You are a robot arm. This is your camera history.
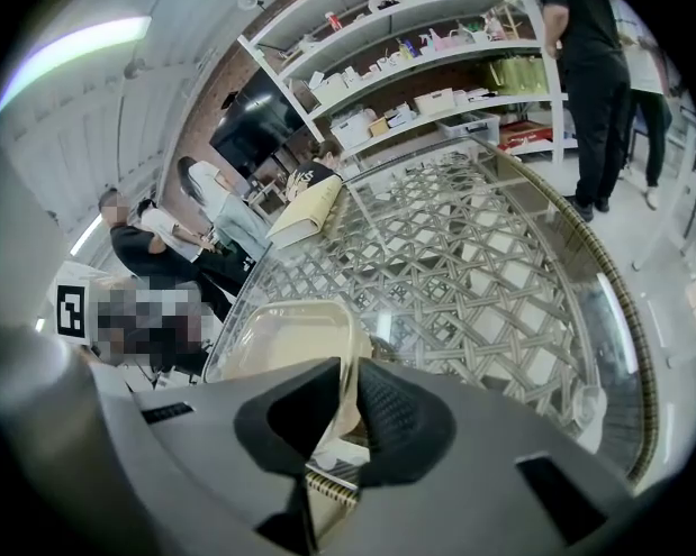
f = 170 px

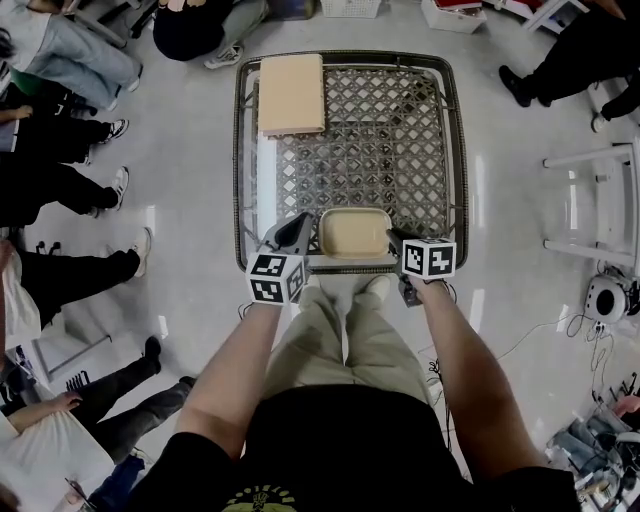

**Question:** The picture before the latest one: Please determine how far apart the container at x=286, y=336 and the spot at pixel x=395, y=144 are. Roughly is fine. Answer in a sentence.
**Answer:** They're about 2025 millimeters apart.

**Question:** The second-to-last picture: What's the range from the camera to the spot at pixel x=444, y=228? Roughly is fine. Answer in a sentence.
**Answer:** The camera is 195 millimeters from the spot at pixel x=444, y=228.

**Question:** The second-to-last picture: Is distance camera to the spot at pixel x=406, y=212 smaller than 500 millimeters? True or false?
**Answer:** true

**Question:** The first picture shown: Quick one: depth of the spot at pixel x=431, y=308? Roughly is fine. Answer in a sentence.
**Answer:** Its depth is about 152 millimeters.

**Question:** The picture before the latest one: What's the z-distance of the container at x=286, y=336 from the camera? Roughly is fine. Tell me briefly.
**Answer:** Roughly 165 millimeters from the viewpoint.

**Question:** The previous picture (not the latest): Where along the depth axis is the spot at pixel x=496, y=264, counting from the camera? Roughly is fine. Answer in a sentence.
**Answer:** The depth is 135 millimeters.

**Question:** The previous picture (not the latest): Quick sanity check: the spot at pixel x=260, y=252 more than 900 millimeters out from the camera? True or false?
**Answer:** true

